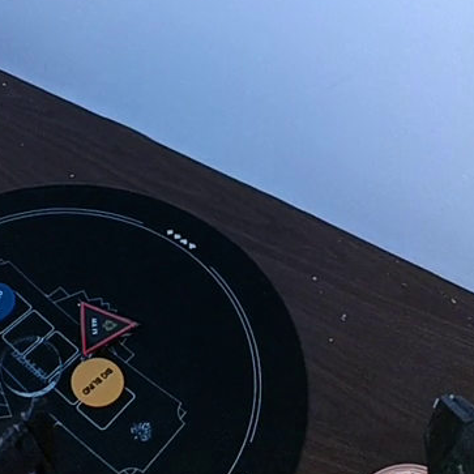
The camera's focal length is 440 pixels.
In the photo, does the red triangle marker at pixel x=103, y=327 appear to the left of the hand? Yes
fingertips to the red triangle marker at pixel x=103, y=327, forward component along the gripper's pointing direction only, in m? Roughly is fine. 0.26
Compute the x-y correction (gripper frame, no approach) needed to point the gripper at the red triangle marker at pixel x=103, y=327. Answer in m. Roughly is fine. left 0.13 / down 0.19
